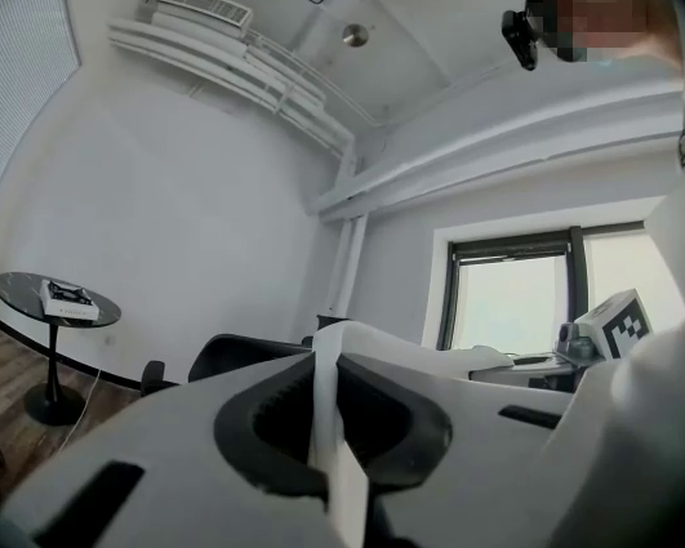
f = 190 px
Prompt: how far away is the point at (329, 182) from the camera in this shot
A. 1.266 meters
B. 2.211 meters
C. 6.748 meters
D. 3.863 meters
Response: B

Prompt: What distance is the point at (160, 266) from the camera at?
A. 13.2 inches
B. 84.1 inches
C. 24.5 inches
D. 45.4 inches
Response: D

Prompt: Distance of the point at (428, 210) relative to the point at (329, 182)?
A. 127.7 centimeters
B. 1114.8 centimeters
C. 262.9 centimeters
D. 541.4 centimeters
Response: A

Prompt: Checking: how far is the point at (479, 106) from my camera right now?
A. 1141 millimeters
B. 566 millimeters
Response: A

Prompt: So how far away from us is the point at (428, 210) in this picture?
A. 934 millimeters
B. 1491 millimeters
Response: B

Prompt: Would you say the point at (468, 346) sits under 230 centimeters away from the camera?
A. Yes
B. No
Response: A

